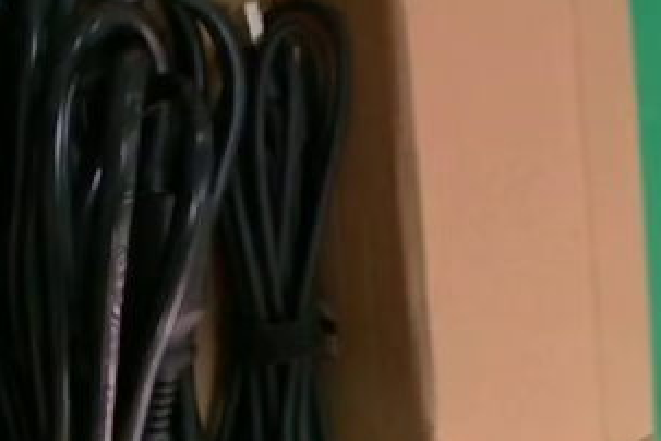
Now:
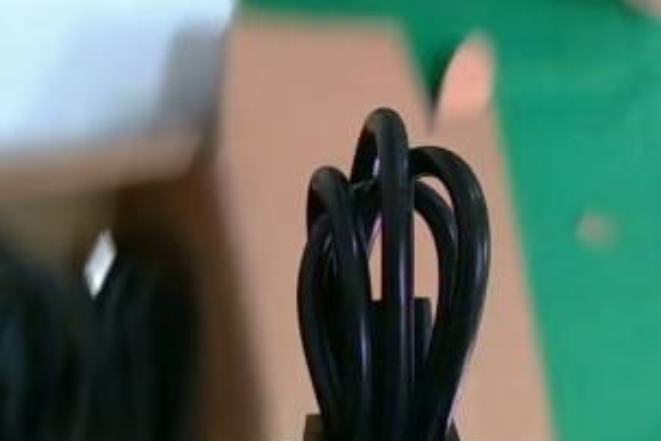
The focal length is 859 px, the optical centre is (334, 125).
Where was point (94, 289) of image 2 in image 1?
[252, 39]
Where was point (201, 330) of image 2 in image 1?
[353, 103]
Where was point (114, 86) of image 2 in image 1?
out of view
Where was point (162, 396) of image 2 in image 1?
[309, 163]
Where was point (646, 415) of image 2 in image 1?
out of view
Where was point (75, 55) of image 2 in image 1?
out of view
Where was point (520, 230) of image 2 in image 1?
[639, 90]
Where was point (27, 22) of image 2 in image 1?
out of view
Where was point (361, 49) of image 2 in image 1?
out of view
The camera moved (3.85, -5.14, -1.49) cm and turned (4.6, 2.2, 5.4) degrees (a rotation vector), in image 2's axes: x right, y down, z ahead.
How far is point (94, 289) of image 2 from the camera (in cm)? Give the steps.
Same point in image 1: (252, 39)
Lens distortion: small
With the camera's turn undone = (252, 39) rotated by (-4.6, -2.2, -5.4) degrees = (215, 118)
Parallax in y = 118 − 289 = -171 px
Pixels from centre = 118 − 125 = -7 px
Depth = (focal length × move down − pixels from centre × move ahead) / parallax = (859 × (-5.14) − (-7) × (-1.49)) / (-171) = (-4415.26 − 10.43) / (-171) = -4425.69 / (-171) = 25.9 cm
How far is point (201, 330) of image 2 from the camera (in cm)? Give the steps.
Same point in image 1: (353, 103)
Lens distortion: small
With the camera's turn undone = (353, 103) rotated by (-4.6, -2.2, -5.4) degrees = (321, 172)
Parallax in y = 172 − 330 = -158 px
Pixels from centre = 172 − 125 = 47 px
Depth = (focal length × move down − pixels from centre × move ahead) / parallax = (859 × (-5.14) − 47 × (-1.49)) / (-158) = (-4415.26 − (-70.03)) / (-158) = -4345.23 / (-158) = 27.5 cm
